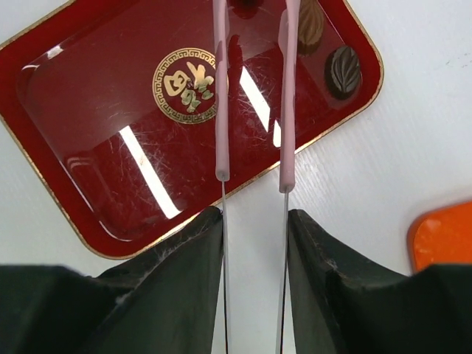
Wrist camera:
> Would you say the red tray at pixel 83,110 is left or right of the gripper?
left
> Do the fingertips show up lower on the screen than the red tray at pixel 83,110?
yes
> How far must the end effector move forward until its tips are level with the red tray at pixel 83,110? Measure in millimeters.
101 mm
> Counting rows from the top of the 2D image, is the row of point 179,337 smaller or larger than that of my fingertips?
larger
